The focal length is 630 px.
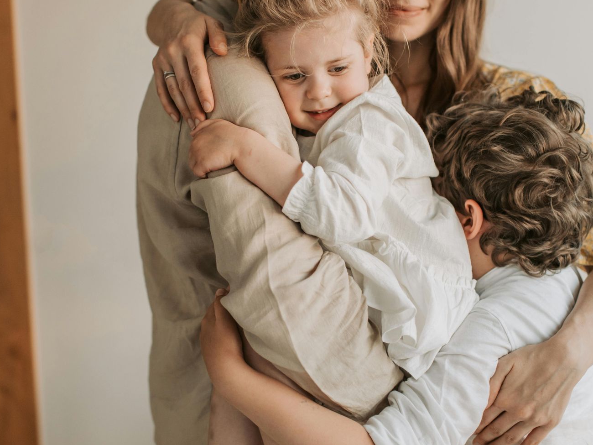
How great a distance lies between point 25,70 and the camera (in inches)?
103

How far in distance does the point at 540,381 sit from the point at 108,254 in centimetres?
204

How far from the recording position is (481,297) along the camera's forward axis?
118 centimetres

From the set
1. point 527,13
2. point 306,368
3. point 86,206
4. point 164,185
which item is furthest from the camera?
point 86,206

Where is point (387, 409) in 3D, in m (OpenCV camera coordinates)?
(0.14, 0.30, 1.01)

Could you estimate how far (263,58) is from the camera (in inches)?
45.0

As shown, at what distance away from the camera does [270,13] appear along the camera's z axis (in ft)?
3.52

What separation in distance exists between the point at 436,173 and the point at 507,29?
4.20ft

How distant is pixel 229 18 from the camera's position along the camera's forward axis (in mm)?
1291

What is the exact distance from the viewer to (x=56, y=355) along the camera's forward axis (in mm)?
2862

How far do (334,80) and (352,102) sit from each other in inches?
2.2

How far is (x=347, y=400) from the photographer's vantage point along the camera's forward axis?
1.00 m

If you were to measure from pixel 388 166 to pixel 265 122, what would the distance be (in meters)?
0.22

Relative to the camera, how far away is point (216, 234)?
96cm

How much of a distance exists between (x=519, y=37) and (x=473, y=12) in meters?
0.70

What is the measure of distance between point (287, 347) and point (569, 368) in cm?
53

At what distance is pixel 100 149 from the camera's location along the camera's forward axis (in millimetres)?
2613

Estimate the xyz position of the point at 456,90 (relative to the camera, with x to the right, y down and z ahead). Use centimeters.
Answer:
(40, -33, 157)

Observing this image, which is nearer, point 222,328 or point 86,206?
point 222,328

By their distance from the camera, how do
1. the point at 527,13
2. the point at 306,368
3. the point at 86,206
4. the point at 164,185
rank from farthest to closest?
the point at 86,206 > the point at 527,13 > the point at 164,185 > the point at 306,368

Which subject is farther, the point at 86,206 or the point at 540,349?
the point at 86,206

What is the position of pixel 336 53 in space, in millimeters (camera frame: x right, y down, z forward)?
(71, -297, 1104)
